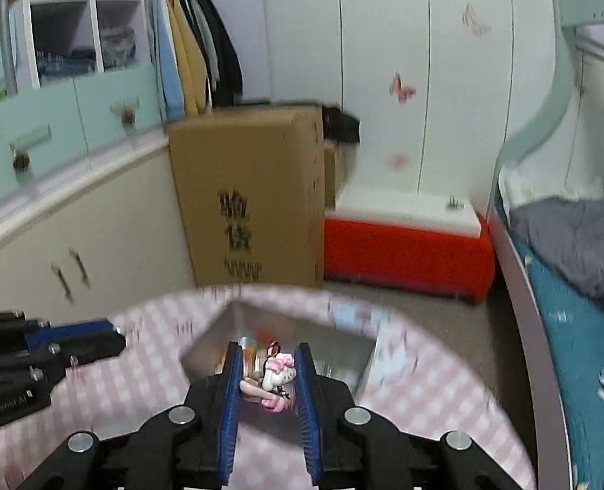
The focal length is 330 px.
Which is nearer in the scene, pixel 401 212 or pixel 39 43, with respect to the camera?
pixel 39 43

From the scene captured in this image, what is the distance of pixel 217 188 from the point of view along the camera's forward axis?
3.345 feet

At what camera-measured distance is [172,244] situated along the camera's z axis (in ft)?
3.652

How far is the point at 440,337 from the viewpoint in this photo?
123.9cm

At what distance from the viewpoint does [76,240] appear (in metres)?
0.710

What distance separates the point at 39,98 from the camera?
595mm

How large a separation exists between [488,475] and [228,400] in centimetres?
7.4

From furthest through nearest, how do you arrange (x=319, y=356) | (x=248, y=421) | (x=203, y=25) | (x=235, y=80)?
(x=235, y=80)
(x=203, y=25)
(x=319, y=356)
(x=248, y=421)

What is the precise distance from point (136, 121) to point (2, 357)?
105.9 cm

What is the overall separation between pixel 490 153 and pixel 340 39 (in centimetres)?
84.6

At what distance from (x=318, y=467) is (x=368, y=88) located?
60.80 inches

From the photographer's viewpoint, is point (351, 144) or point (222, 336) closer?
point (222, 336)

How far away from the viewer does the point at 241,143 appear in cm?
91.7

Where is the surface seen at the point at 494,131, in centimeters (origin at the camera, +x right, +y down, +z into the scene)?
(88.9, -53.1, 128.5)

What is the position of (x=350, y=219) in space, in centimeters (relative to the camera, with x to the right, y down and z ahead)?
(20.0, -10.5, 136.5)

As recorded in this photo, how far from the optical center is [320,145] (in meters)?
1.144

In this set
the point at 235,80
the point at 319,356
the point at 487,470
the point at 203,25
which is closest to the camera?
the point at 487,470

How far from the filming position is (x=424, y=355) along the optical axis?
320 mm

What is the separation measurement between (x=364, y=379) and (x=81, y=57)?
1.057 m

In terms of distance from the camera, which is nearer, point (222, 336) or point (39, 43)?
point (222, 336)

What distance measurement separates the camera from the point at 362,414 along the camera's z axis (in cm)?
7.9

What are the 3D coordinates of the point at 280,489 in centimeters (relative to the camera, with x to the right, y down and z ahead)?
(-1.1, 19.0, 20.9)

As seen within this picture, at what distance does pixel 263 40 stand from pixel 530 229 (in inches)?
53.49
